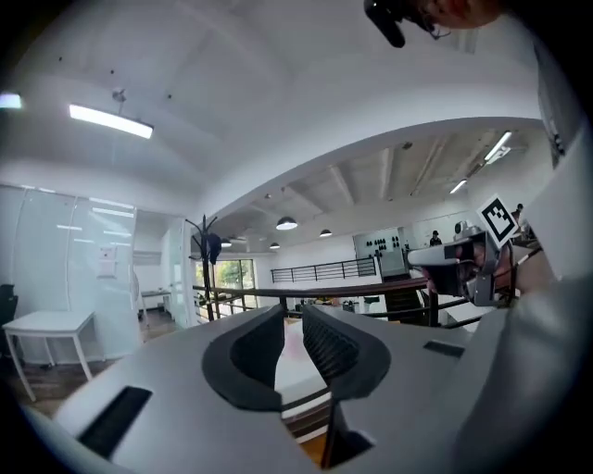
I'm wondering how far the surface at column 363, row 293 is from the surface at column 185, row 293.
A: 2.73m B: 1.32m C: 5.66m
A: 2.73m
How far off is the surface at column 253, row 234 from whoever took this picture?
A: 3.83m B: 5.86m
B: 5.86m
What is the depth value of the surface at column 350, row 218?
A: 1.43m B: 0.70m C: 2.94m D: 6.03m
D: 6.03m
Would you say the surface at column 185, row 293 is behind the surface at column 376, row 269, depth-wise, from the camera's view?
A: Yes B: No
B: No
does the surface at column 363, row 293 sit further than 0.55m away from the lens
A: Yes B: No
A: Yes
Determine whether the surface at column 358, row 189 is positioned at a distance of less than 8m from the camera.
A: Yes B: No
A: Yes
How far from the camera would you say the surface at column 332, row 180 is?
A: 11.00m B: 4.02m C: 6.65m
B: 4.02m
